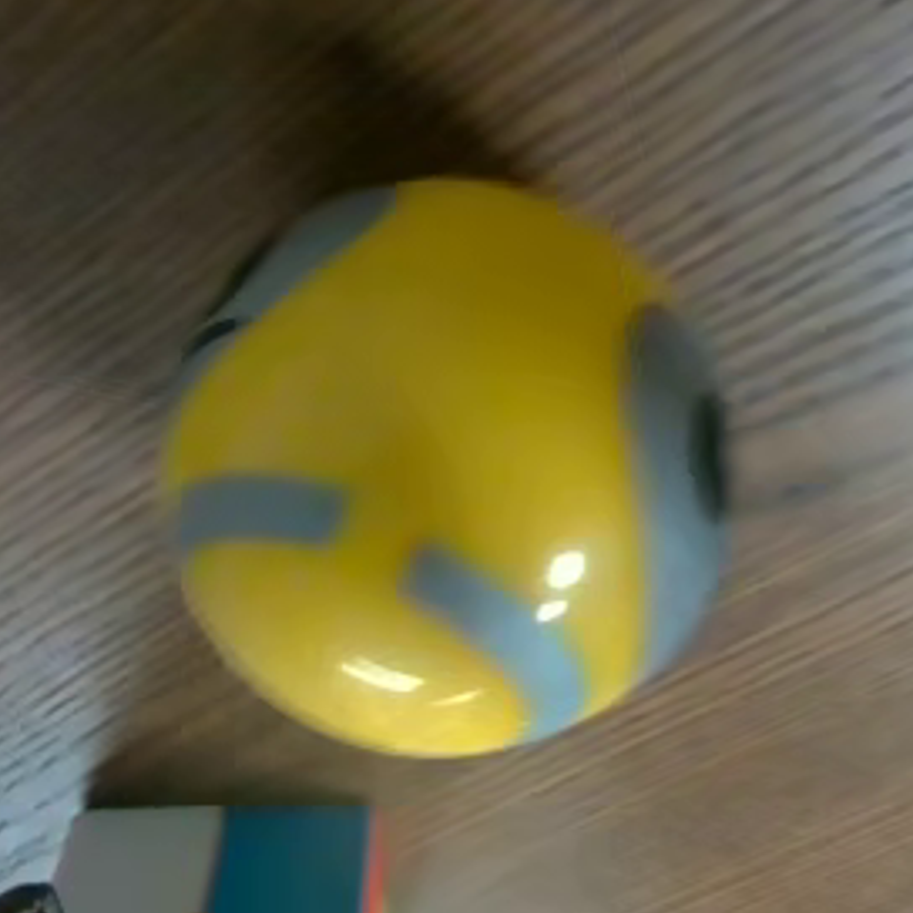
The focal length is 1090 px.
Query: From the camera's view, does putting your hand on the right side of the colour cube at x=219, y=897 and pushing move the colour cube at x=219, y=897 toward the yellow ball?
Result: no
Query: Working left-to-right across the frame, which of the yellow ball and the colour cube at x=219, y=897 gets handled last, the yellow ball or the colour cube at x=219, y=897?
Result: the yellow ball
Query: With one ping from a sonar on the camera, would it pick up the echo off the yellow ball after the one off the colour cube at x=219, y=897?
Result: no
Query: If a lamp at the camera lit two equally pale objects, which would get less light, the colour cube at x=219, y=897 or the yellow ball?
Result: the colour cube
